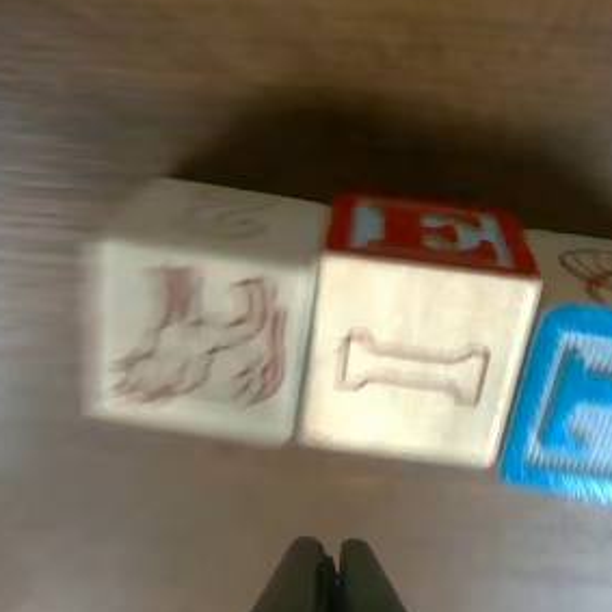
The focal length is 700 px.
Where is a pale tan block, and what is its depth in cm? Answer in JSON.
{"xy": [200, 256], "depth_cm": 8.9}
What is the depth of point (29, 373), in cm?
13.6
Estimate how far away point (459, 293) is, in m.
0.088
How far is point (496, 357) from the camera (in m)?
0.092
